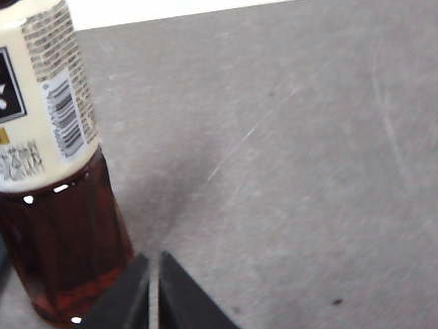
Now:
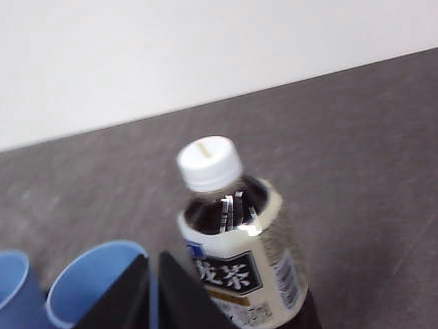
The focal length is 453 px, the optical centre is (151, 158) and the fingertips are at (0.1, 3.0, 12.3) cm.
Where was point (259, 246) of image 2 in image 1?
[19, 43]
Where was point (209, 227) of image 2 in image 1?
out of view
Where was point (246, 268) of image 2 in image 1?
[1, 79]
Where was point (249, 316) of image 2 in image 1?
[10, 162]
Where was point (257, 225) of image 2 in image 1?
[19, 12]
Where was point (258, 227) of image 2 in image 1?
[21, 15]
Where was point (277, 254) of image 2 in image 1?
[47, 65]
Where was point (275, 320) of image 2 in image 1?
[47, 171]
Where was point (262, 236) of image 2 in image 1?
[25, 28]
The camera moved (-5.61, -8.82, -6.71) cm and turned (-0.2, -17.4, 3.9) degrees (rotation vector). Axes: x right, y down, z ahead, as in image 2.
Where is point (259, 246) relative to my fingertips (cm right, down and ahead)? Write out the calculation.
Match in image 1: (19, 43)
Lens distortion: small
Without the rotation = (19, 43) rotated by (0.2, 17.4, -3.9) degrees = (153, 50)
Shift in y = 50 − 246 = -196 px
Pixels from centre = 50 − 158 = -108 px
Depth = (focal length × move down − pixels from centre × move ahead) ÷ shift = (453 × (-8.82) − (-108) × (-6.71)) ÷ (-196) = (-3995.46 − 724.68) ÷ (-196) = -4720.14 ÷ (-196) = 24.1 cm
Right of the camera = (x − centre x) × depth ÷ focal length = (259 − 151) × 24.1 ÷ 453 = 5.7 cm
Down from the camera = (y − centre y) × depth ÷ focal length = (246 − 158) × 24.1 ÷ 453 = 4.7 cm
From the fingertips = (right, down, depth) − fingertips = (5.7, 4.7, 24.1) − (0.1, 3.0, 12.3) = (5.6, 1.7, 11.8) cm
Between the fingers? no
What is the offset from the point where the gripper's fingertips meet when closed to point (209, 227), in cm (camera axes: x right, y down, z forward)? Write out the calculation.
Match in image 1: out of view, so can't triangulate
Depth by eye ≈ 24.6 cm
Right of the camera = (x − centre x) × depth ÷ focal length = (209 − 151) × 24.6 ÷ 453 = 3.1 cm
Down from the camera = (y − centre y) × depth ÷ focal length = (227 − 158) × 24.6 ÷ 453 = 3.7 cm
From the fingertips = (right, down, depth) − fingertips = (3.1, 3.7, 24.6) − (0.1, 3.0, 12.3) = (3.0, 0.7, 12.3) cm
Between the fingers? no
